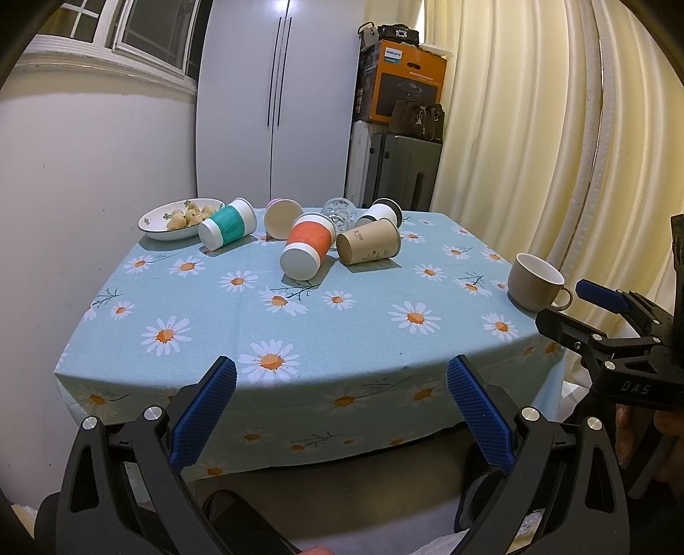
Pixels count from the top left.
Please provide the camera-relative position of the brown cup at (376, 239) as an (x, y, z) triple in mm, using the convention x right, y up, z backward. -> 51, 71, -404
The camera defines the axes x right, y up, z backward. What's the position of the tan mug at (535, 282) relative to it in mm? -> 295, 5, -328
